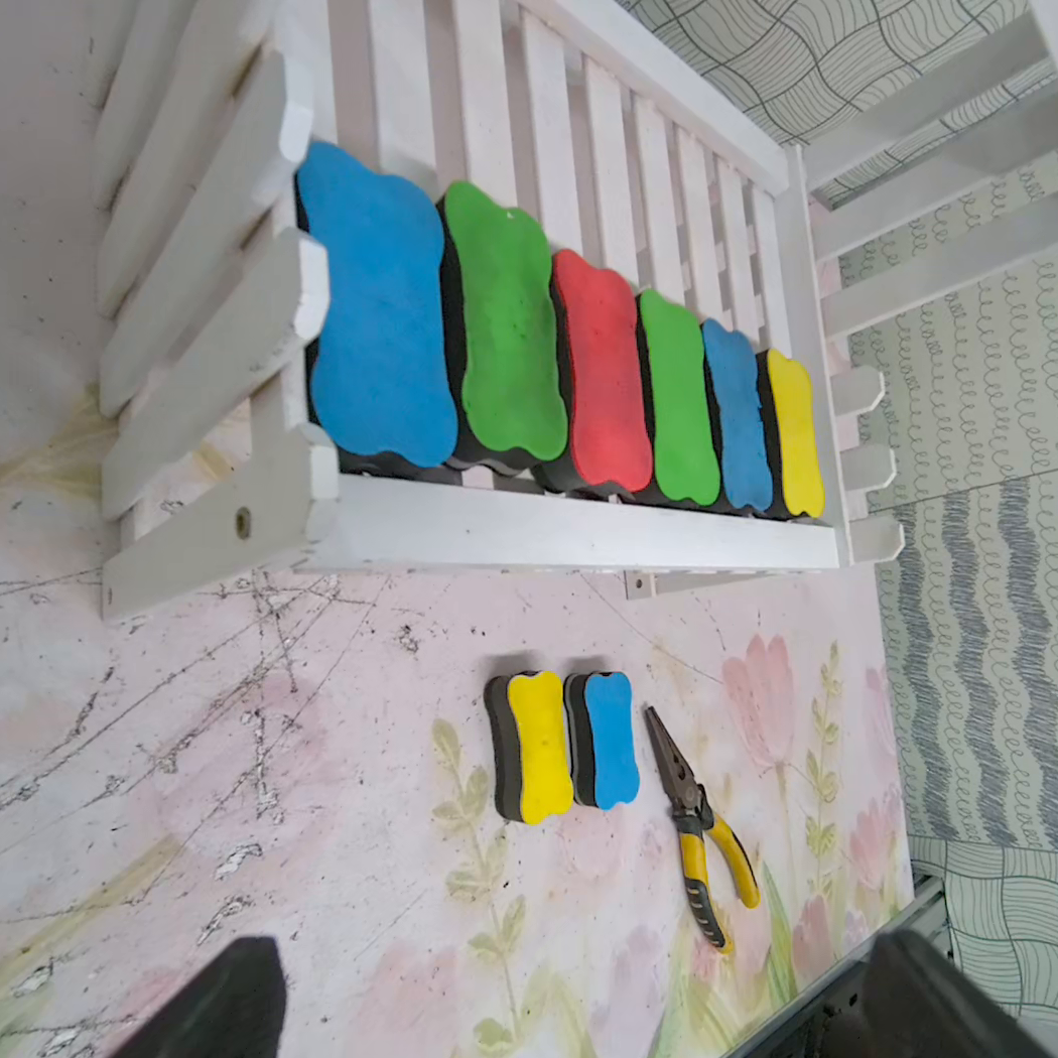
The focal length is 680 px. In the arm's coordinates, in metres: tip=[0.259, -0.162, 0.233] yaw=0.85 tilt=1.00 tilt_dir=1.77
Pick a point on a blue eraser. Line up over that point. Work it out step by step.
Blue eraser: at (609, 739)
Spot straight below the gripper: (167, 858)
Gap right in the picture ≈ 0.212 m
Gap up in the picture ≈ 0.048 m
Picture right, in the arm's axes = (cos(yaw), sin(yaw)) = (cos(0.85), sin(0.85)) = (0.660, 0.751)
Picture up, in the arm's axes = (-sin(yaw), cos(yaw)) = (-0.751, 0.660)
Move = gap right × picture right + gap up × picture up = 0.212 × (0.660, 0.751) + 0.048 × (-0.751, 0.660) = (0.104, 0.191) m
Goal = tip + move = (0.259, -0.162) + (0.104, 0.191) = (0.363, 0.029) m
Length of the move = √(0.104² + 0.191²) = 0.217 m
Lined up already (within 0.02 m)? 0.217 ≥ 0.02, so no
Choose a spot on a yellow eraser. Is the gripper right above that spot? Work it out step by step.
Yellow eraser: at (538, 747)
Spot straight below the gripper: (167, 858)
Gap right in the picture ≈ 0.159 m
Gap up in the picture ≈ 0.041 m
Picture right, in the arm's axes = (cos(yaw), sin(yaw)) = (cos(0.85), sin(0.85)) = (0.660, 0.751)
Picture up, in the arm's axes = (-sin(yaw), cos(yaw)) = (-0.751, 0.660)
Move = gap right × picture right + gap up × picture up = 0.159 × (0.660, 0.751) + 0.041 × (-0.751, 0.660) = (0.074, 0.146) m
Goal = tip + move = (0.259, -0.162) + (0.074, 0.146) = (0.333, -0.016) m
Length of the move = √(0.074² + 0.146²) = 0.164 m
Lined up (within 0.02 m)? 0.164 ≥ 0.02, so no
